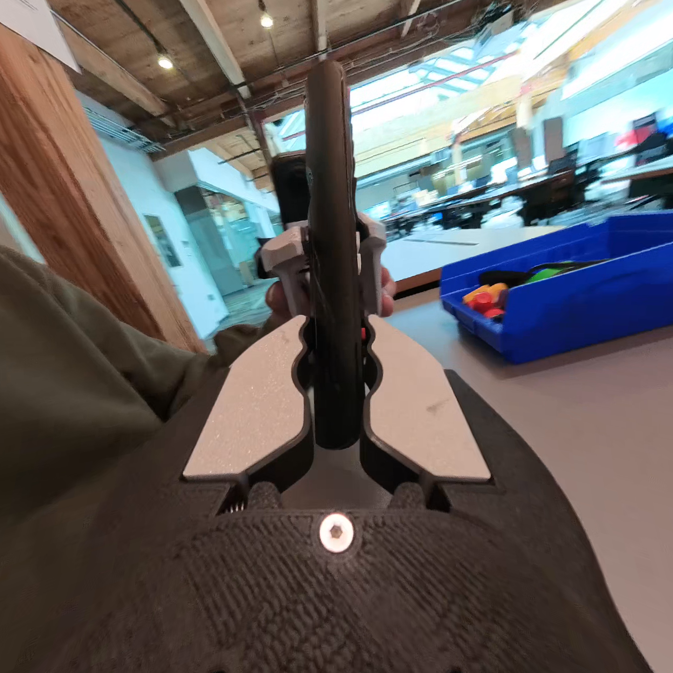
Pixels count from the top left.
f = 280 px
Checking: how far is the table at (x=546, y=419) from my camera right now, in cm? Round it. 26 centimeters
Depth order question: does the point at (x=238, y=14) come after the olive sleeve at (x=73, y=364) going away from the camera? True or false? True
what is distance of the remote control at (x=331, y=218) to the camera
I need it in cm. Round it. 12 centimeters
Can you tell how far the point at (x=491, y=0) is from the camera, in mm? 3806 millimeters
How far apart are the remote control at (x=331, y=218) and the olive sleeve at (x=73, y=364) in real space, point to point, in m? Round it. 0.31 meters
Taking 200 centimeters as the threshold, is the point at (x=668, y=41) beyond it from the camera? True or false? True
